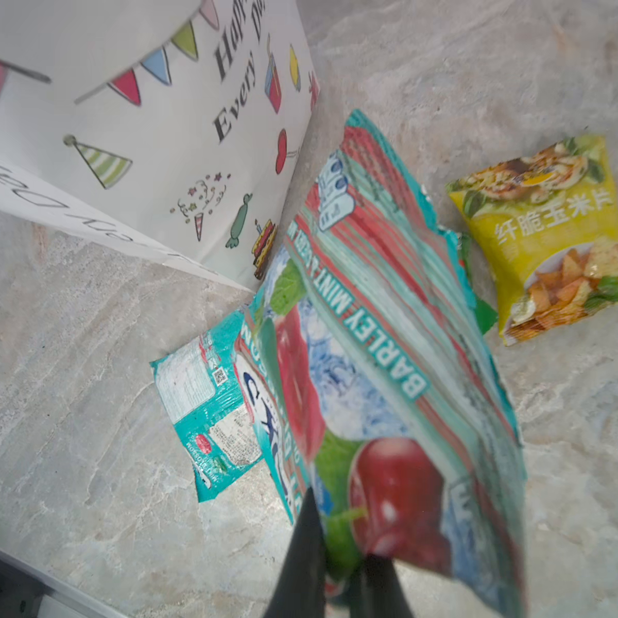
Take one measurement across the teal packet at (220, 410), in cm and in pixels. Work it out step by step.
Actual span ≈ 12.2 cm
Edges: (194, 338), (244, 472)
Span in the image = √((244 - 194)² + (472 - 338)²) = 143 px
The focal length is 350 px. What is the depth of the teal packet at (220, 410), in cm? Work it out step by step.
Depth = focal length · actual span / span in the image = 350 · 12.2 / 143 = 29.9 cm
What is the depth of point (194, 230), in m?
0.218
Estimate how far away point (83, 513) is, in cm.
35.0
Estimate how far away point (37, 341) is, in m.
0.379
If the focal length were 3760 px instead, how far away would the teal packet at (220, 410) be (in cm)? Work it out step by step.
Depth = focal length · actual span / span in the image = 3760 · 12.2 / 143 = 320.8 cm
